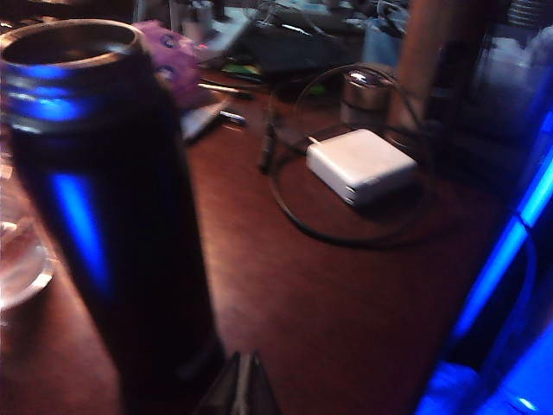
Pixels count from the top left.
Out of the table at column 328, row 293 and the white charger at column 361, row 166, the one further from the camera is the white charger.
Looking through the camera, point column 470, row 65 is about 14.5 inches away.
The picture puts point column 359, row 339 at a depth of 10.4 inches.
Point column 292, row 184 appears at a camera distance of 15.6 inches.
